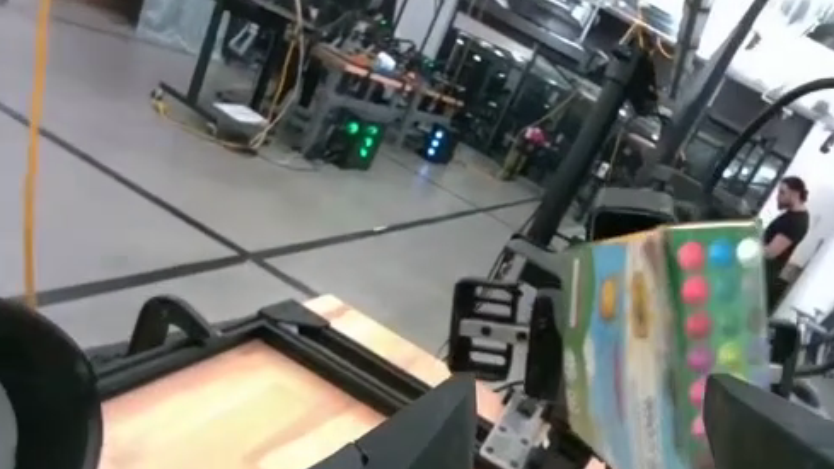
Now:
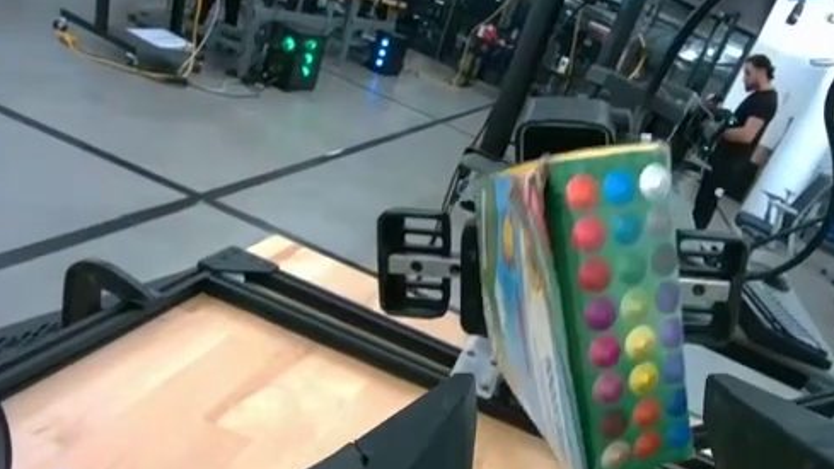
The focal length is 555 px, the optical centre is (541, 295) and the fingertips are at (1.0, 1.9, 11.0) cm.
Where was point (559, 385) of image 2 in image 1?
[661, 422]
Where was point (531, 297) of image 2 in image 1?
[633, 345]
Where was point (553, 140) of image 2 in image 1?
[623, 225]
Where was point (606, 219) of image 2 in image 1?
[710, 280]
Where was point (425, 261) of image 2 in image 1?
[494, 327]
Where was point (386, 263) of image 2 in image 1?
[457, 326]
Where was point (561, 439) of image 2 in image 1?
out of view
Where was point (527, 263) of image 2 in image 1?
[633, 315]
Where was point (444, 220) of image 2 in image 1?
[513, 292]
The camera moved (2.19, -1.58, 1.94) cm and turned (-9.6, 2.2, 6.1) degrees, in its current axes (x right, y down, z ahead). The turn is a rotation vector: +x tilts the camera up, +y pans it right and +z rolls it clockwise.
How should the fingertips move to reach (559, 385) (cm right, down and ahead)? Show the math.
Same point in image 1: (661, 422)
Lens distortion: small
Without the rotation = (661, 422) rotated by (9.6, -2.2, -6.1) degrees = (644, 315)
Shift in x = 644 − 559 = 85 px
Pixels from centre = 644 − 541 = 103 px
Depth = (focal length × move right − pixels from centre × move ahead) ÷ shift = (555 × 2.19 − 103 × 1.94) ÷ 85 = (1215.45 − 199.82) ÷ 85 = 1015.63 ÷ 85 = 11.9 cm
Right of the camera = (x − centre x) × depth ÷ focal length = (559 − 541) × 11.9 ÷ 555 = 0.4 cm
Down from the camera = (y − centre y) × depth ÷ focal length = (385 − 295) × 11.9 ÷ 555 = 1.9 cm
Offset = (right, down, depth) − fingertips = (0.4, 1.9, 11.9) − (1.0, 1.9, 11.0) = (-0.6, 0.0, 0.9) cm
Between the fingers? maybe
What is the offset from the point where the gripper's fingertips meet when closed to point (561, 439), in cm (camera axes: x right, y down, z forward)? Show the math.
Same point in image 1: out of view, so can't triangulate
Estimated depth ≈ 11.8 cm
Right of the camera = (x − centre x) × depth ÷ focal length = (561 − 541) × 11.8 ÷ 555 = 0.4 cm
Down from the camera = (y − centre y) × depth ÷ focal length = (439 − 295) × 11.8 ÷ 555 = 3.1 cm
Offset = (right, down, depth) − fingertips = (0.4, 3.1, 11.8) − (1.0, 1.9, 11.0) = (-0.6, 1.2, 0.8) cm
Between the fingers? maybe
